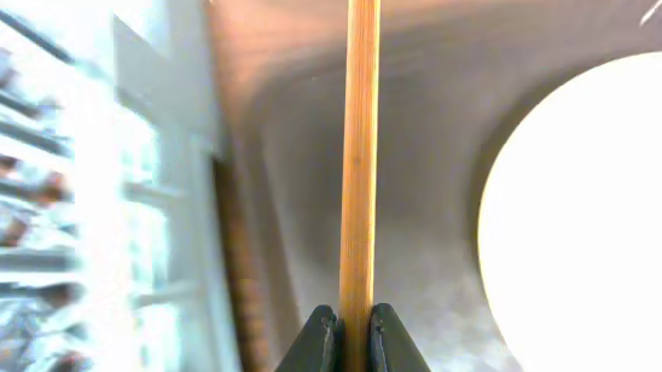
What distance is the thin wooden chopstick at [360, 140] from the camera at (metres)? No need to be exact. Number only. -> 0.09
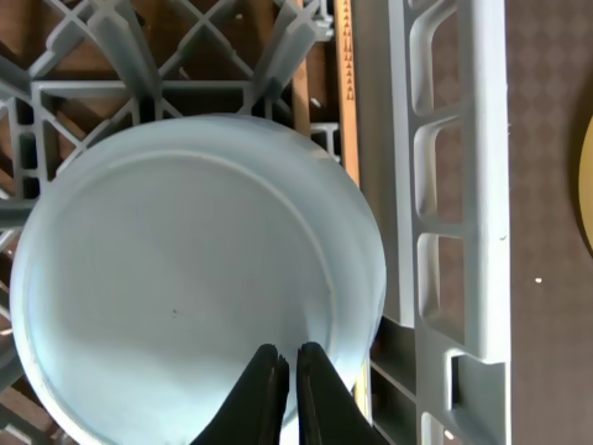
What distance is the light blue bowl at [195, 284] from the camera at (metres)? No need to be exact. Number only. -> 0.11
